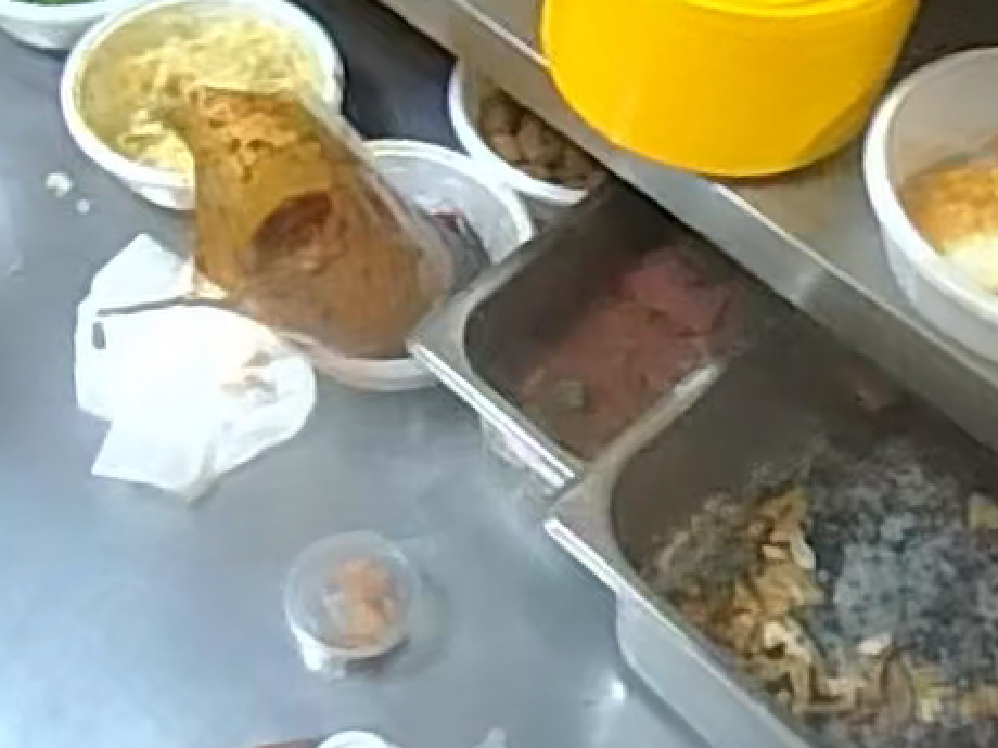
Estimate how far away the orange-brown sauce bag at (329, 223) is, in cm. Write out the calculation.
Edges: (173, 113), (452, 286)
Actual size ~ 17.9 cm
Size in pixels = sqrt((452 - 173)**2 + (286 - 113)**2) = 328 px
Focal length ~ 1570 px
Distance = focal length * actual size / size in pixels = 1570 * 17.9 / 328 = 85.7 cm
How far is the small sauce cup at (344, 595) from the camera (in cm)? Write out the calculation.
Edges: (352, 532), (352, 672)
Actual size ~ 7.6 cm
Size in pixels = 672 - 532 = 140 px
Distance = focal length * actual size / size in pixels = 1570 * 7.6 / 140 = 85.2 cm
